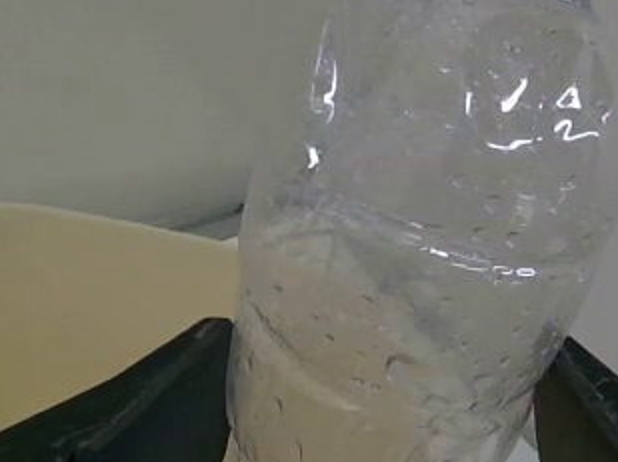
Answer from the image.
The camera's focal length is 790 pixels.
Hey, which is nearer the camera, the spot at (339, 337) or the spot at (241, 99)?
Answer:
The spot at (339, 337)
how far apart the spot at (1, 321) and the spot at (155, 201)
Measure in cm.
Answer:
36.6 cm
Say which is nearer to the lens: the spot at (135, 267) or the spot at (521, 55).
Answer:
The spot at (521, 55)
